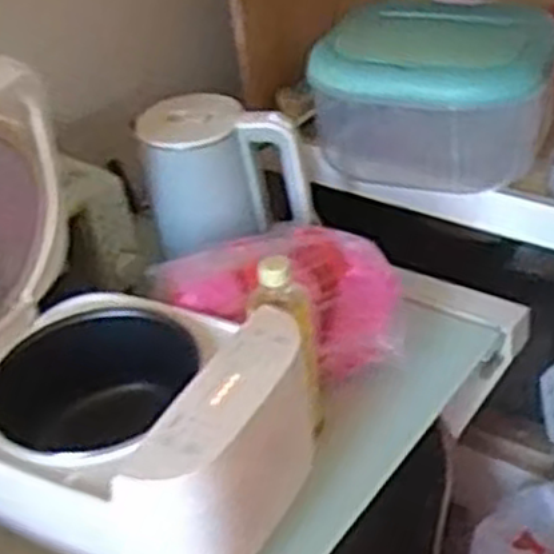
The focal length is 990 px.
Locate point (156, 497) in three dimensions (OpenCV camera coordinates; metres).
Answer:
(-0.094, 0.174, 0.773)

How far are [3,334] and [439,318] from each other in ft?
1.560

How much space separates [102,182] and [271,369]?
1.251 feet

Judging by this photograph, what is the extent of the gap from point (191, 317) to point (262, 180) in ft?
0.896

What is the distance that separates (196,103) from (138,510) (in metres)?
0.526

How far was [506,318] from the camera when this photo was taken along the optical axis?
114.0cm

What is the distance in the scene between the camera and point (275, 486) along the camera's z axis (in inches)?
35.23

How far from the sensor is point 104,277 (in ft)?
3.742

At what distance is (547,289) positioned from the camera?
1.343 m

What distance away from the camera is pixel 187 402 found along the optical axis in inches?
31.96

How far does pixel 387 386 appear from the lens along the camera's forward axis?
1.026m

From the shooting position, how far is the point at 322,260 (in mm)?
1050

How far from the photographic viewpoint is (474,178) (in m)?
1.175

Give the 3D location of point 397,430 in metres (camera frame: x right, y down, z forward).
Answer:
(0.124, 0.158, 1.006)

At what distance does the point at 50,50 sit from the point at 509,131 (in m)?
0.563

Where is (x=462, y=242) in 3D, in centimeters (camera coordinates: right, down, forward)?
(25.0, -4.5, 132.7)

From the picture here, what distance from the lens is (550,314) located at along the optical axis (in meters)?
1.342
